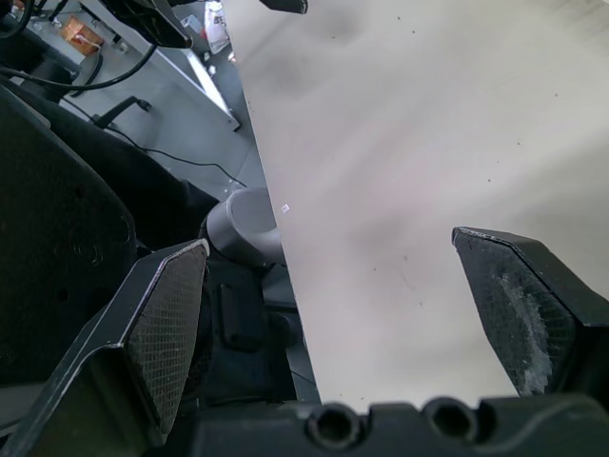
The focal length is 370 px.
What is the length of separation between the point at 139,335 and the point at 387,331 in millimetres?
121

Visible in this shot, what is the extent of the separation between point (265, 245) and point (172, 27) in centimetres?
26.0

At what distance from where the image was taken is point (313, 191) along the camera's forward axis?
0.215 metres

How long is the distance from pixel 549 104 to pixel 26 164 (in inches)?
9.51

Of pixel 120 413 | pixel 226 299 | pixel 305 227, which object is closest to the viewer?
pixel 120 413

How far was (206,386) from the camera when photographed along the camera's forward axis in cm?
29.8

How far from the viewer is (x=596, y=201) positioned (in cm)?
13.9

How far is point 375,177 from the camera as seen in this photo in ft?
0.644

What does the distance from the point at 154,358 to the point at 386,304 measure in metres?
0.119

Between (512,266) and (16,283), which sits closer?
(512,266)

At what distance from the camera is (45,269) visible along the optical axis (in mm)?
169

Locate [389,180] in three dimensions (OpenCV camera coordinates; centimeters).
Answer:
(4.4, -2.5, 19.1)

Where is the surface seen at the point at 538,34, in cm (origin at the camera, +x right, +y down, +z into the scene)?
(11.6, -9.5, 17.9)

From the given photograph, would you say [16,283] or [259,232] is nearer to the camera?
[16,283]

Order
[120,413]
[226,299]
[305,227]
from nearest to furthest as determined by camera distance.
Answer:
[120,413]
[305,227]
[226,299]

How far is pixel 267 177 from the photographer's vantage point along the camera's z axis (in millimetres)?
239

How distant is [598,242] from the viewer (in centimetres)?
13.3

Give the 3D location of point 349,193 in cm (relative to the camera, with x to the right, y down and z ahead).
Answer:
(2.5, -1.9, 20.1)

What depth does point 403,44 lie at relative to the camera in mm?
222

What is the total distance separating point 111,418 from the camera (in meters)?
0.061

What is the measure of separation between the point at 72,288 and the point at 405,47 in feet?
0.742

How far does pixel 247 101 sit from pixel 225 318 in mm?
181
